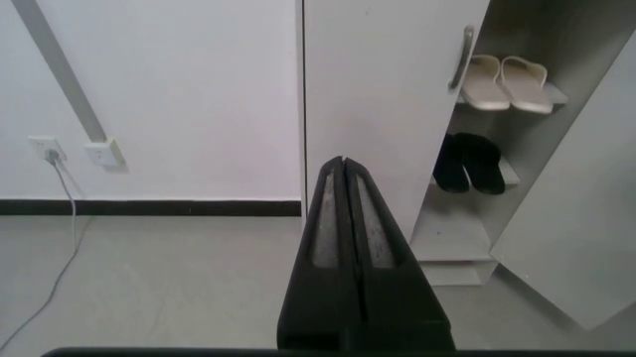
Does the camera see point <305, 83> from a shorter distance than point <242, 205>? Yes
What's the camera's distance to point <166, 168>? Approximately 1.081 meters.
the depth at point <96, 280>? I'd say 1.042 meters.
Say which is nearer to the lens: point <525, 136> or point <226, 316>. That's point <525, 136>.
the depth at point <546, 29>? I'd say 0.738 meters.
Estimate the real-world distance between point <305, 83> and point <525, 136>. They're about 0.604 meters apart.
